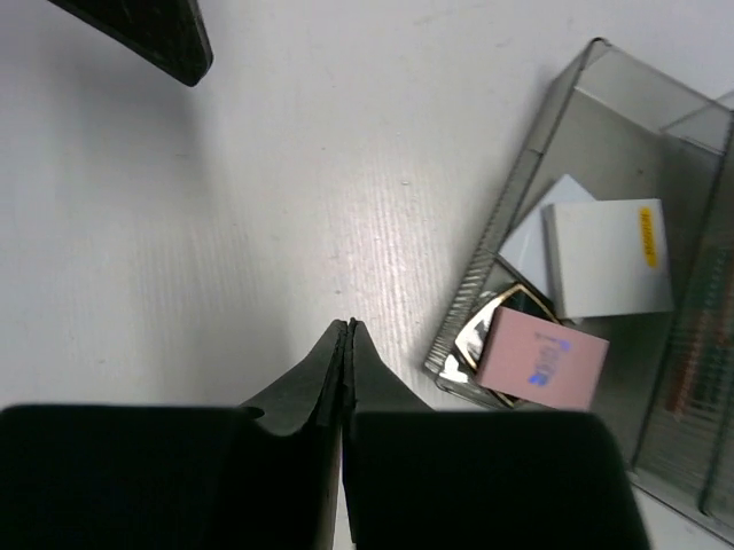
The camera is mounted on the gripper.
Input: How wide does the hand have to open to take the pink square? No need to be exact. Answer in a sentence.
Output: The pink square measures 5cm across.
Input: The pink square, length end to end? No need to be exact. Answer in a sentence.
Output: The longest measurement of the pink square is around 7cm.
